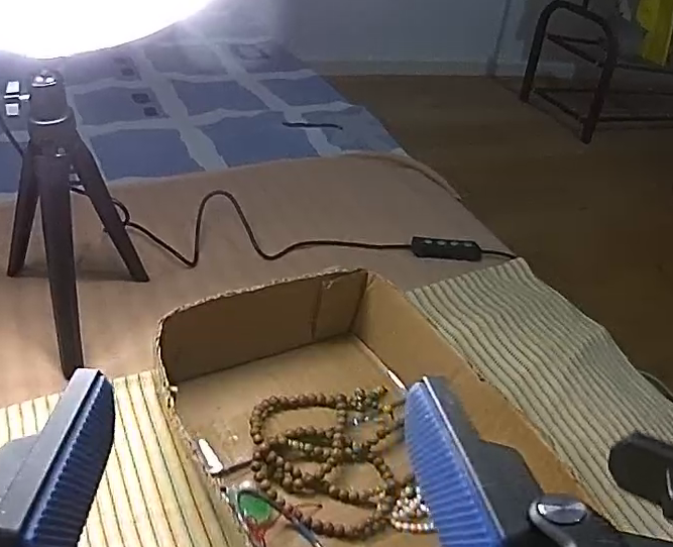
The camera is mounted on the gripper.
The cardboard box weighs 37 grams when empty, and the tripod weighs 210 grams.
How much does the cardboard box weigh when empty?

37 grams

Distance of the point at (265, 472) from the lens, in cm? Round it.

36 cm.

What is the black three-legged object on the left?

It is a small tripod stand holding up a bright light.

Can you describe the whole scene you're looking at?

Your two blue-padded gripper fingers are over a cardboard box holding strings of brown beads and a few other small items. Behind it, a bright lamp on a black tripod stands near a blue and white patterned cloth, with a black cable running across the surface. A brown floor and the dark legs of a piece of furniture are visible in the background.

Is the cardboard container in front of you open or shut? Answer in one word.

Open

In this image, which is closer: the point at (116, 158) or the cardboard tray @ (259, 343)?

The cardboard tray @ (259, 343).

